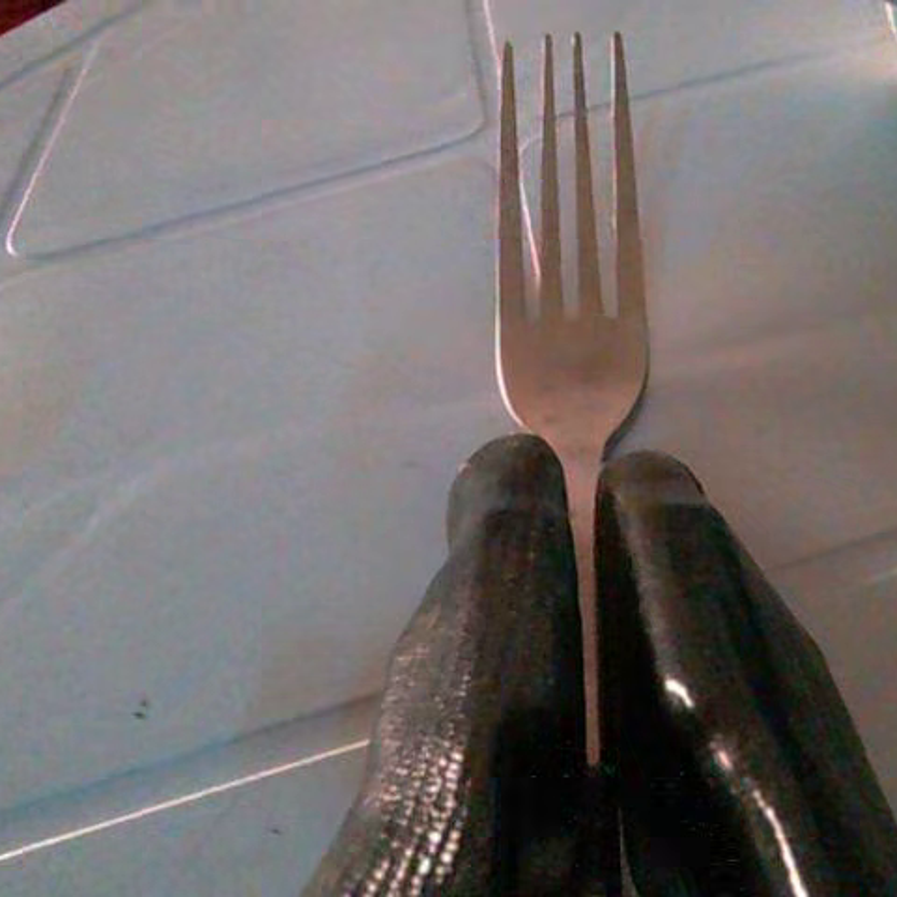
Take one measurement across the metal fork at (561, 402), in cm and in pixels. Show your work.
True size ~ 2.0 cm
Endpoints: (506, 405), (639, 398)
Size in the image = sqrt((639 - 506)**2 + (405 - 398)**2) = 133 px
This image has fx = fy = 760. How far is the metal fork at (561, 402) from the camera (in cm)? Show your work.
Depth = focal length * true size / size in the image = 760 * 2.0 / 133 = 11.4 cm
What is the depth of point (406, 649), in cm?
7.1
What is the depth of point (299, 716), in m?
0.09
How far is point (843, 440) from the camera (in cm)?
10.1
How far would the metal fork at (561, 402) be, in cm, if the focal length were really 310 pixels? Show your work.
Depth = focal length * true size / size in the image = 310 * 2.0 / 133 = 4.7 cm
